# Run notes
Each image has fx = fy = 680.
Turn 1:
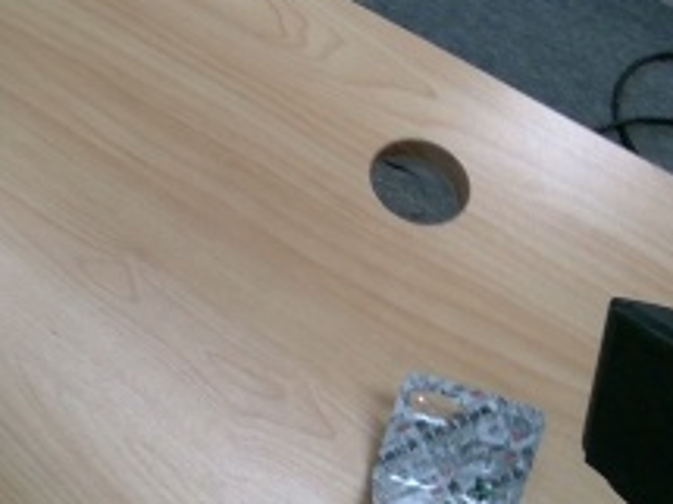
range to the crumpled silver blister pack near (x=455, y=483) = 271 mm
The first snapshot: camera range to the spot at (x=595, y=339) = 324 mm
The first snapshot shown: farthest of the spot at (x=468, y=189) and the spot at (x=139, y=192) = The spot at (x=468, y=189)
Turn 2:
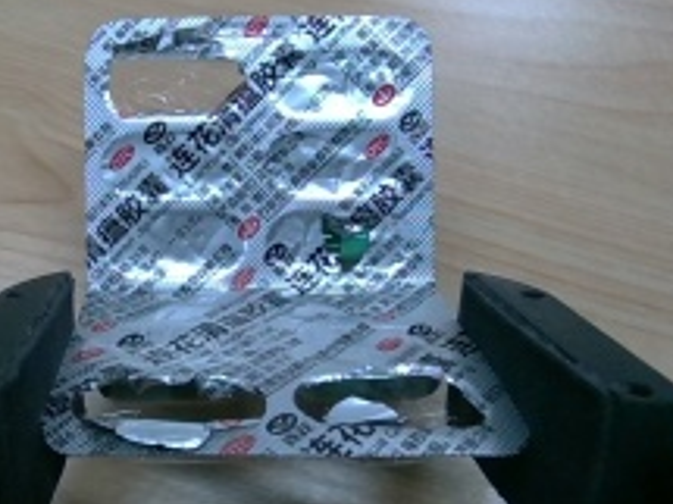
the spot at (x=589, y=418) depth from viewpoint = 70 mm
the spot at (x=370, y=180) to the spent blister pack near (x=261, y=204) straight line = 16 mm
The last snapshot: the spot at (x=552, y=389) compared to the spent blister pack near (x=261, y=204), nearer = The spot at (x=552, y=389)
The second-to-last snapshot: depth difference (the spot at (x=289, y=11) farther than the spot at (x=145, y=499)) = 134 mm
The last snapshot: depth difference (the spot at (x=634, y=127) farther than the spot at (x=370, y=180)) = 55 mm
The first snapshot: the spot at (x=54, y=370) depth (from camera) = 256 mm
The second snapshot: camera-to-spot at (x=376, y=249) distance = 99 mm
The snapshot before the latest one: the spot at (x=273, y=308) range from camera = 293 mm
